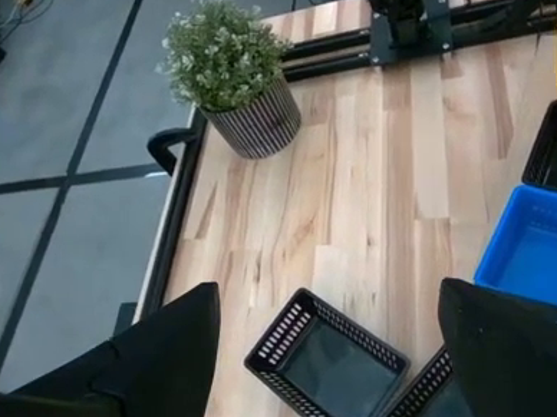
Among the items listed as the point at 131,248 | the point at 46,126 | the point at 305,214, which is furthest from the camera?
the point at 46,126

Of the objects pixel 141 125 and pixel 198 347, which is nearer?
pixel 198 347

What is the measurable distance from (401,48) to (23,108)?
110.57 inches

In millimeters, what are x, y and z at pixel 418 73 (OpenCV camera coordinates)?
(217, -208, 721)

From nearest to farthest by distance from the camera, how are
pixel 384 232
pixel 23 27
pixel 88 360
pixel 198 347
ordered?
pixel 88 360
pixel 198 347
pixel 384 232
pixel 23 27

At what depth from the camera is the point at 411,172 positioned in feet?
2.089

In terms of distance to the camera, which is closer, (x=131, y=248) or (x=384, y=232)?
(x=384, y=232)

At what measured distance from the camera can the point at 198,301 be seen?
93 mm

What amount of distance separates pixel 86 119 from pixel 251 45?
7.259 feet

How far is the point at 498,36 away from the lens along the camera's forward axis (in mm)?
691

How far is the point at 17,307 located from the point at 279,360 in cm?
184.8

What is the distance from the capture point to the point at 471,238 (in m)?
0.558

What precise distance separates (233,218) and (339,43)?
355mm

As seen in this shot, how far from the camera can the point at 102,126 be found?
8.077 ft

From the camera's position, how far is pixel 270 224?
68.2 cm

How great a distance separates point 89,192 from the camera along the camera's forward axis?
2222mm

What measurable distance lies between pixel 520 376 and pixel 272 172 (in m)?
0.663

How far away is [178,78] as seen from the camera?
2.050 ft

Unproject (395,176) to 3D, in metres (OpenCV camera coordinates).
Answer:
(0.162, -0.043, 0.643)

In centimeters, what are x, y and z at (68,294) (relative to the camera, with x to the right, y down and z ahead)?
(-87.6, 36.0, 193.3)

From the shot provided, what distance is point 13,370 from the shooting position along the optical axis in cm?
183.4

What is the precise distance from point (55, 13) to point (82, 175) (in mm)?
1799
